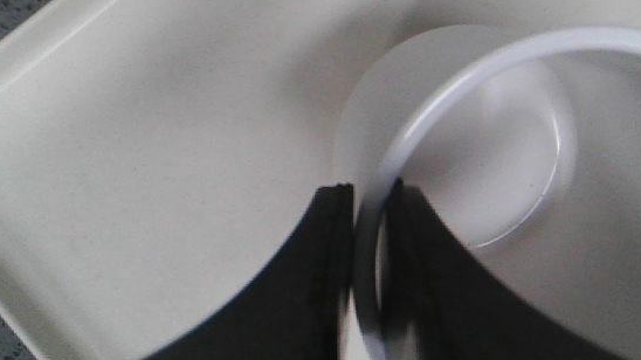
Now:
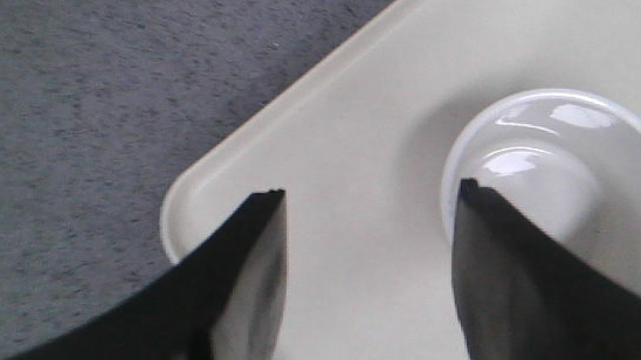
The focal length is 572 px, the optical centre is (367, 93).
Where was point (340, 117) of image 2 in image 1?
[209, 0]
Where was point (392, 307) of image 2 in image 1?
hidden
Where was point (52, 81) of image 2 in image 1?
out of view
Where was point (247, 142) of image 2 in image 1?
[53, 37]
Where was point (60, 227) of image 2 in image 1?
out of view
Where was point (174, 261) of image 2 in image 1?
out of view
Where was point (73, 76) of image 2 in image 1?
out of view
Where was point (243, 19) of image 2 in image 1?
out of view
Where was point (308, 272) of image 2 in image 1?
[162, 235]
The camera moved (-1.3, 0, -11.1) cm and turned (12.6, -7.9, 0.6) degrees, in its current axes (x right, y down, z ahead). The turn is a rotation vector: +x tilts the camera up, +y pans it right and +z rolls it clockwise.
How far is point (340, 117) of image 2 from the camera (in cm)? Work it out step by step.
Match in image 1: (209, 0)
Lens distortion: small
Corrected for the turn = (209, 0) rotated by (-12.6, 7.9, -0.6) degrees = (293, 129)
Shift in x = 293 - 340 = -47 px
Pixels from centre = 293 - 367 = -74 px
Depth = (focal length * move right - pixels from centre * move ahead) / shift = (572 * (-1.3) - (-74) * (-11.1)) / (-47) = (-743.6 - 821.4) / (-47) = -1565 / (-47) = 33.3 cm
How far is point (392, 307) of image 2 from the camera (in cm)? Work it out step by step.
Match in image 1: hidden, so can't triangulate
Depth ≈ 30.2 cm
